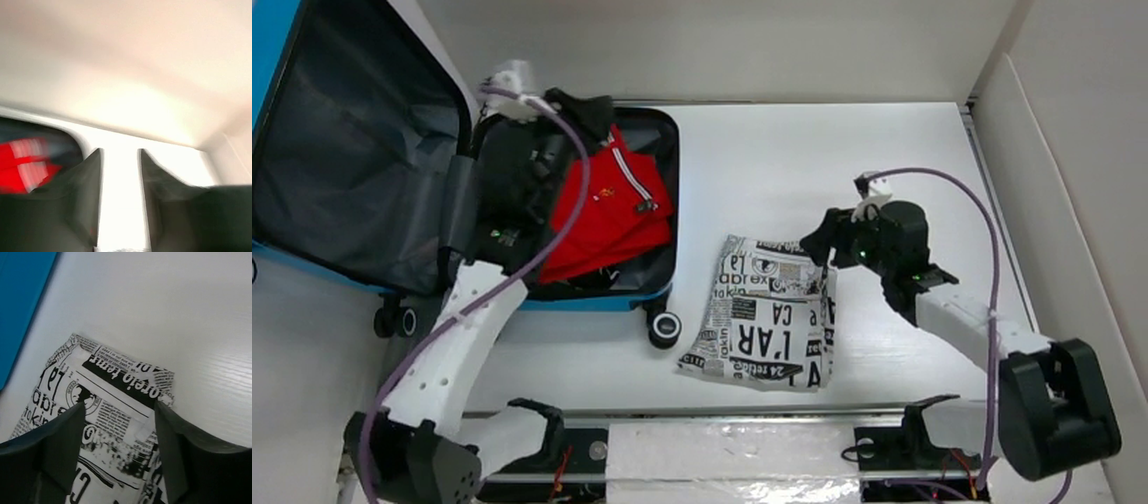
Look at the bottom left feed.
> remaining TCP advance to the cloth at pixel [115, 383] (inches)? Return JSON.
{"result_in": 2.6}
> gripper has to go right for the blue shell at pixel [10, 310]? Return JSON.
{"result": false}
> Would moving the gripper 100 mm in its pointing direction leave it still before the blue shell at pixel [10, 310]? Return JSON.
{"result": true}
